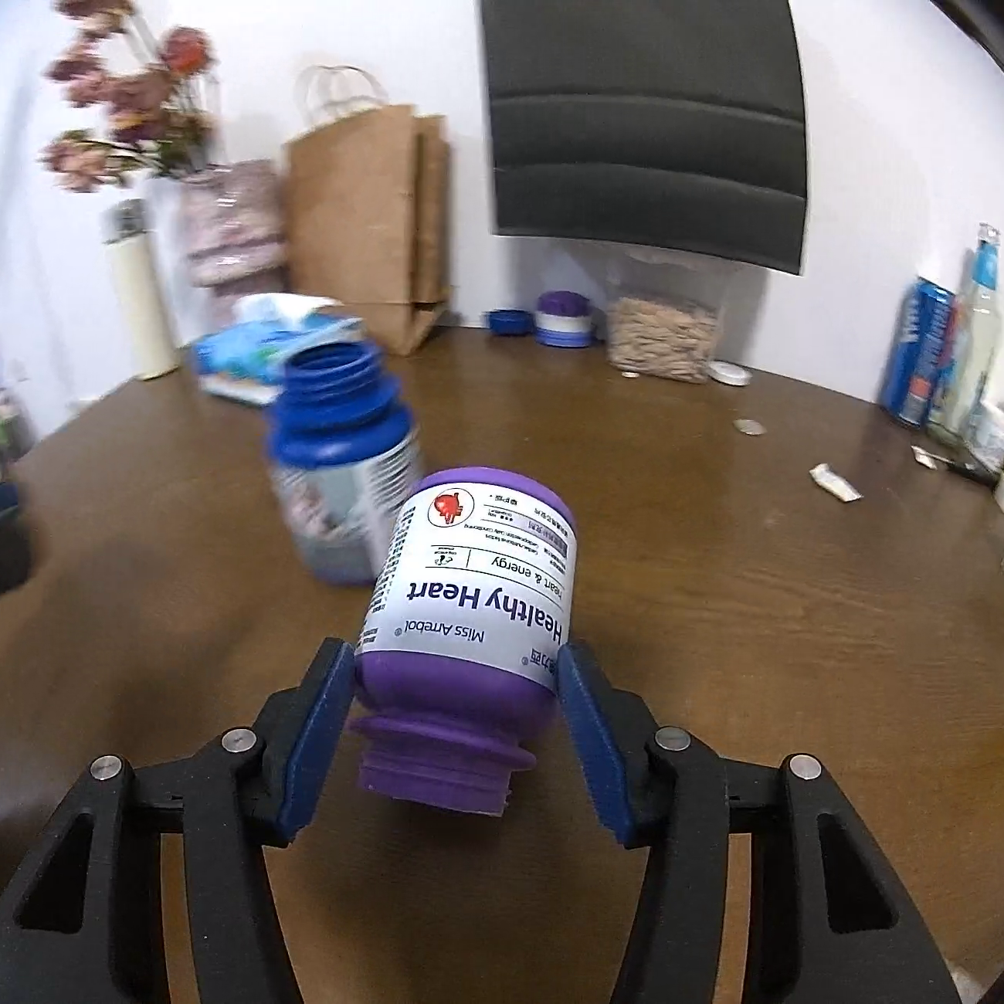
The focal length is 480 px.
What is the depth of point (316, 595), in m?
0.210
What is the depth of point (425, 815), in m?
0.133
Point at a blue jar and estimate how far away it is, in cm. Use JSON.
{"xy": [344, 451], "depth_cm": 17.1}
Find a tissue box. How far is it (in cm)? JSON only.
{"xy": [237, 364], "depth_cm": 34.9}
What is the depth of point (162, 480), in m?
0.299
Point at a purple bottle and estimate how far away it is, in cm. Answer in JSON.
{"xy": [469, 612], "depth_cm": 11.7}
